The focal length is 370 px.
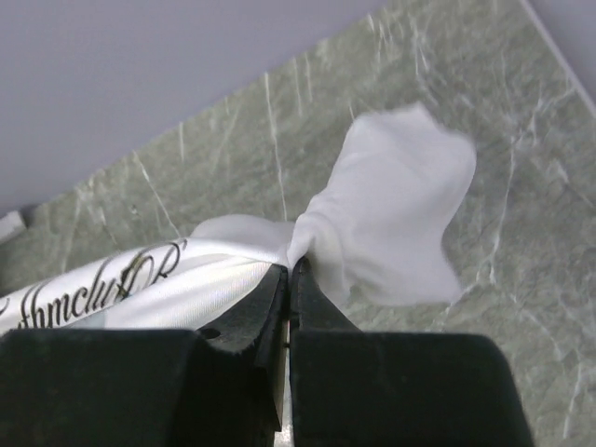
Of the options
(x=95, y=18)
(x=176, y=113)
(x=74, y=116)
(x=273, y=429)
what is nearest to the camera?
(x=273, y=429)

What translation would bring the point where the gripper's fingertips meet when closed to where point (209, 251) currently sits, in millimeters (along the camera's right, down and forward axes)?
(-37, -5, 14)

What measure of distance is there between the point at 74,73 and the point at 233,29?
0.613ft

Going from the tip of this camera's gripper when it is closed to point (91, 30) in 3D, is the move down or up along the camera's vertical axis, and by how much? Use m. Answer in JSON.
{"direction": "up", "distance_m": 0.212}

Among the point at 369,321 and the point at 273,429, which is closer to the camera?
the point at 273,429

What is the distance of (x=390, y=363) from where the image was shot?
0.032 m

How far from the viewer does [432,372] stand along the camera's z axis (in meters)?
0.032

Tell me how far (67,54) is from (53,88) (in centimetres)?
5.7

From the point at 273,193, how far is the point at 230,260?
1.157 ft

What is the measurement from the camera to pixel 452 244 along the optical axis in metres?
0.442

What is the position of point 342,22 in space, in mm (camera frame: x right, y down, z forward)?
(50, -271, 497)

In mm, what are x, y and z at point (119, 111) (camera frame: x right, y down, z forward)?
(-251, -149, 491)

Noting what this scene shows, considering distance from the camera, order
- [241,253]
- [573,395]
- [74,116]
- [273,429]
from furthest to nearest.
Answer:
[74,116], [573,395], [241,253], [273,429]

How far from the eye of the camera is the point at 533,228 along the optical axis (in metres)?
0.421

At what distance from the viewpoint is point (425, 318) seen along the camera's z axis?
0.442 m

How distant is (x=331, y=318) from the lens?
0.086 meters

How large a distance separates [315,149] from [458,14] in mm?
251

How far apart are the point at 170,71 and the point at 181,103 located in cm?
6.7

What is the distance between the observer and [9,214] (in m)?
0.598

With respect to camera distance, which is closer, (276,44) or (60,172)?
(276,44)

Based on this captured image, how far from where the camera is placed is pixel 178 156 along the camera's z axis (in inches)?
21.81

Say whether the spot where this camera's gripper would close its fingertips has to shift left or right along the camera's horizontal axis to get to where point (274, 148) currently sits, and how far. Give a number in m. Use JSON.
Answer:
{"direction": "left", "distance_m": 0.038}

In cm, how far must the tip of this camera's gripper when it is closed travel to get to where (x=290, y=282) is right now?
3.2

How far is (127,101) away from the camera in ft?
1.575

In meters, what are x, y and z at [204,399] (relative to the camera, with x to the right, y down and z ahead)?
(-0.011, 0.019, 0.038)

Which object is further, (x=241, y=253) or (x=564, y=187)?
(x=564, y=187)

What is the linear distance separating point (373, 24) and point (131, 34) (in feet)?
1.004
